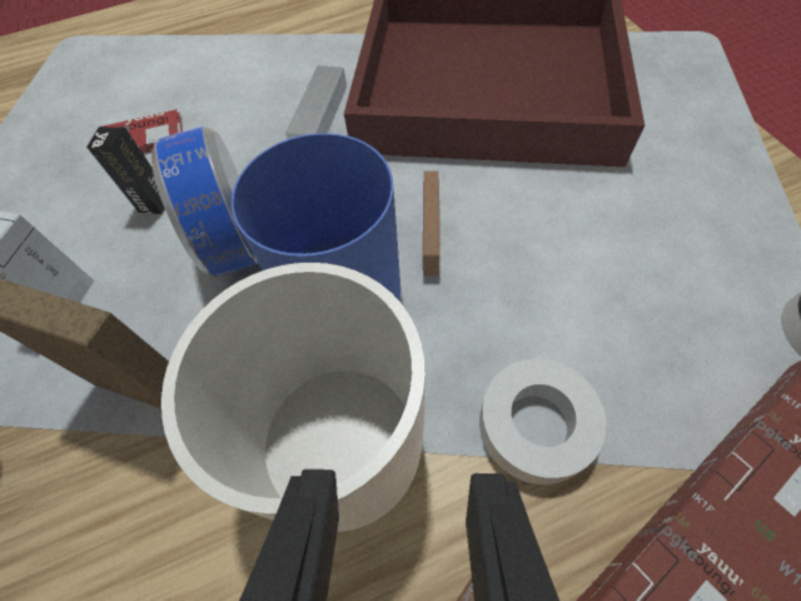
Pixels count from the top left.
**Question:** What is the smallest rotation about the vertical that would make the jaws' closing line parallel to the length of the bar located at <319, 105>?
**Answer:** 79 deg

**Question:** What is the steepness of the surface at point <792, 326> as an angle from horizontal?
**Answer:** 90 deg

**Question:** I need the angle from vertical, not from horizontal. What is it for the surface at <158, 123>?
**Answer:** 90 deg

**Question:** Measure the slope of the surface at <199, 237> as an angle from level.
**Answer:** 67 deg

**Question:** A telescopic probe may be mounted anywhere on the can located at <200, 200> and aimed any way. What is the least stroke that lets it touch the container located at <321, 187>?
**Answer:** 9 millimetres

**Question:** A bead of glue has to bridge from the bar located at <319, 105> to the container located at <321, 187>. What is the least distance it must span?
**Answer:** 89 millimetres

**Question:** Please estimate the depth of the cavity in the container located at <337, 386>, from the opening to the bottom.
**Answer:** 99 millimetres

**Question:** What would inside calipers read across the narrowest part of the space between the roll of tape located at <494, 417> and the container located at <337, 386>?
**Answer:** 31 millimetres

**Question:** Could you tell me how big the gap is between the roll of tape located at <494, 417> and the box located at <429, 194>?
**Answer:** 77 millimetres

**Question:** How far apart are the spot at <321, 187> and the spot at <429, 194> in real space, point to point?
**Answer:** 74 millimetres

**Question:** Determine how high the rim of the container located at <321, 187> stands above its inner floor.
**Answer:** 86 millimetres

